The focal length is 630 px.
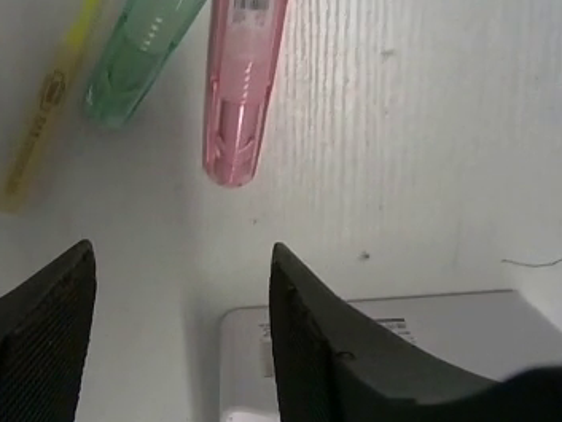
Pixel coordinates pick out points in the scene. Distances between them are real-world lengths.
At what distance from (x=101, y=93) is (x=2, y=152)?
0.173ft

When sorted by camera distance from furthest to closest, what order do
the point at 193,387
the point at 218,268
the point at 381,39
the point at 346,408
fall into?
the point at 193,387 → the point at 218,268 → the point at 381,39 → the point at 346,408

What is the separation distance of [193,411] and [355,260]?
11.0 cm

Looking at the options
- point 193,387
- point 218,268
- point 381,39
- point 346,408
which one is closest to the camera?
point 346,408

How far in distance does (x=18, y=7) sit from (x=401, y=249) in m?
0.193

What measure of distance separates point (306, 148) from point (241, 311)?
8.1cm

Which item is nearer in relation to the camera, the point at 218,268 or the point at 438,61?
the point at 438,61

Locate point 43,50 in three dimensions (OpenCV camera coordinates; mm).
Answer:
(-96, -65, 240)

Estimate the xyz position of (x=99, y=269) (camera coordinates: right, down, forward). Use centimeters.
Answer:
(-8.2, 2.7, 27.7)

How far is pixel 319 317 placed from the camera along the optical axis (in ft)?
0.324

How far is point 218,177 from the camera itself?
26.5 centimetres

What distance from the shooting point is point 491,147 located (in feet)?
0.908

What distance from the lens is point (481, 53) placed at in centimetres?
26.2

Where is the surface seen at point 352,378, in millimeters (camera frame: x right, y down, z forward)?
(8, 19, 74)

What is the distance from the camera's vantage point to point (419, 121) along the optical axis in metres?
0.269

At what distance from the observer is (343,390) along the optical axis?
7.2cm

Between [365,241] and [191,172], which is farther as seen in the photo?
[365,241]

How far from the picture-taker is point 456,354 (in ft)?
0.830

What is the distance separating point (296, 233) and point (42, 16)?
141 mm

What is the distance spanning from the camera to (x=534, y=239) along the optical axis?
294 mm

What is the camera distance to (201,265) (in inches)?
11.07

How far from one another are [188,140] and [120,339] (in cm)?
10.2
